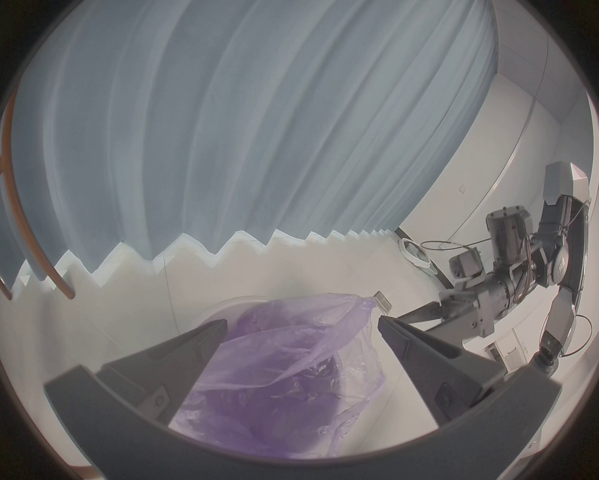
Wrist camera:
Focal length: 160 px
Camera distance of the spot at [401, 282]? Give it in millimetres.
1020 millimetres.
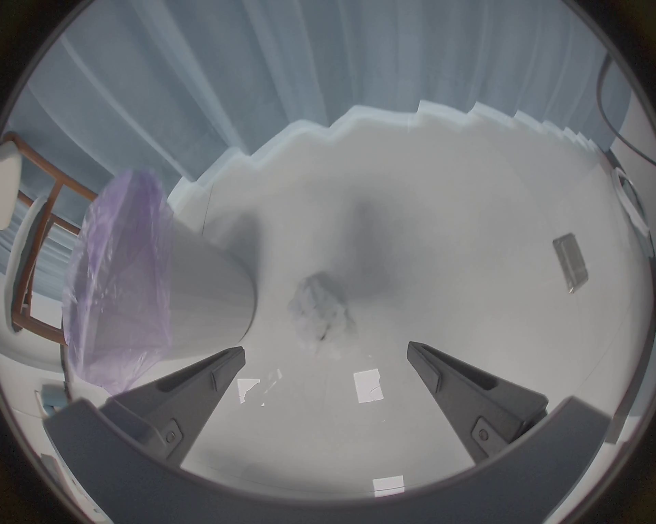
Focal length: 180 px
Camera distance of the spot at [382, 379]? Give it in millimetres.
198 millimetres.
